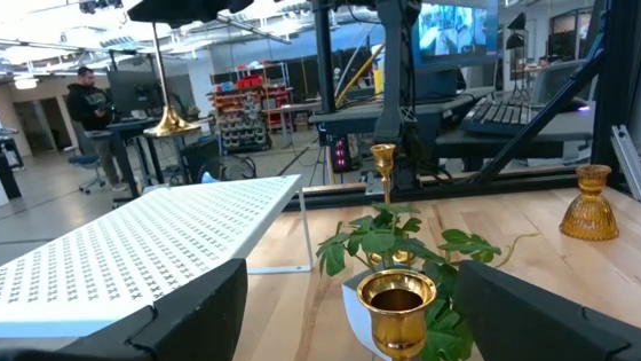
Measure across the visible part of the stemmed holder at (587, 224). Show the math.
Actual size ~ 10.6 cm
Edges: (589, 165), (589, 240)
Apparent size = 240 - 165 = 75 px
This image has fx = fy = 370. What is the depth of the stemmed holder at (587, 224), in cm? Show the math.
Depth = focal length * actual size / apparent size = 370 * 10.6 / 75 = 52.3 cm
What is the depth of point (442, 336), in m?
0.270
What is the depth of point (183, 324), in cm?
6.8
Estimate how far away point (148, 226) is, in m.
0.382
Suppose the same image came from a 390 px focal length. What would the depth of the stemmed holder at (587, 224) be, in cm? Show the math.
Depth = focal length * actual size / apparent size = 390 * 10.6 / 75 = 55.1 cm
